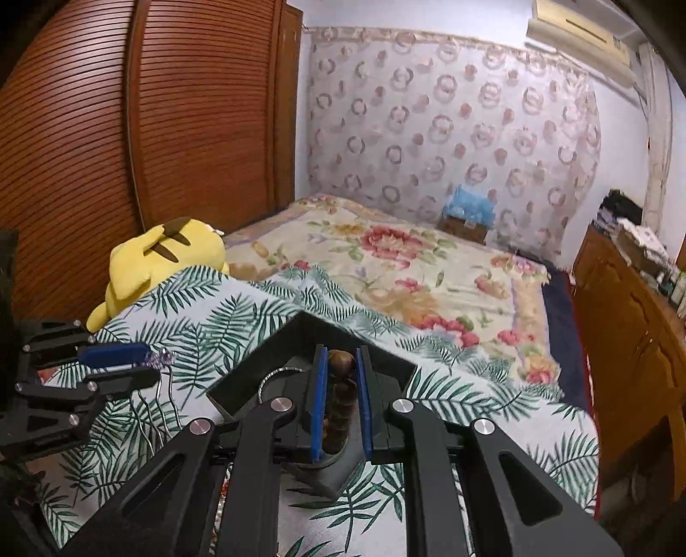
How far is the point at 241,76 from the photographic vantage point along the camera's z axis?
0.784 m

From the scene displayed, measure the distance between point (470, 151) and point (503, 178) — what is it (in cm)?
30.3

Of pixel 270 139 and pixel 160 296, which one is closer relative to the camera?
pixel 160 296

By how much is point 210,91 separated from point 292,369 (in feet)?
3.446

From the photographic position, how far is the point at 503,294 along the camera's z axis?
883 mm

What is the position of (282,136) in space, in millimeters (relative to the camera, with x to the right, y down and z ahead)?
(-328, -848, 1265)

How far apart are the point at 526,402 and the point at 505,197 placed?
6.039ft

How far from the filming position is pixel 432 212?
191.0 centimetres

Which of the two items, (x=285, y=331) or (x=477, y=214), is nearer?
(x=285, y=331)

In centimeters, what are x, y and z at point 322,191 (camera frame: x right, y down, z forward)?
(-17.1, -86.3, 223.7)

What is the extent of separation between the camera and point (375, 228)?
1.230m

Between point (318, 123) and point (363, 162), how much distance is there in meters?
0.522

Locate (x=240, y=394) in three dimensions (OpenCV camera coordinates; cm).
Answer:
(-9.3, 9.7, 21.8)

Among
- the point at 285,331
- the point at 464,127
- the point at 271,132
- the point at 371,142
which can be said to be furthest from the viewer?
the point at 371,142

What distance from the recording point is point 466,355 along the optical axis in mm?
609

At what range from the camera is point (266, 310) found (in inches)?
13.34

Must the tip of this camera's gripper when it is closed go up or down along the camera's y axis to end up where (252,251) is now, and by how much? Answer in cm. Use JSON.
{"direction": "up", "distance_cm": 17.1}

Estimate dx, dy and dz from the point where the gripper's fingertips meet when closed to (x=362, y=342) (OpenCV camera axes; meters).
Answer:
(0.017, 0.012, 0.104)

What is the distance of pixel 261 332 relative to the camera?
12.17 inches

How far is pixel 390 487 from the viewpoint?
0.174 meters

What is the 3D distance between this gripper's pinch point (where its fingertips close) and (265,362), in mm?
136

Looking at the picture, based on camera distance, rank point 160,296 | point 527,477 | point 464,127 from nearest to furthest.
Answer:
point 527,477 < point 160,296 < point 464,127

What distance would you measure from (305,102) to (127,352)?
2.337 meters

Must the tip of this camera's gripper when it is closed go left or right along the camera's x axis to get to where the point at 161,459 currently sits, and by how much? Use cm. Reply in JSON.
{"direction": "left", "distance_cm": 5.1}

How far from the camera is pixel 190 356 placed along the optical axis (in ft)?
0.885

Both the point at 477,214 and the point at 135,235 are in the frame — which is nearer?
the point at 135,235

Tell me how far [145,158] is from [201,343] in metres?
0.756
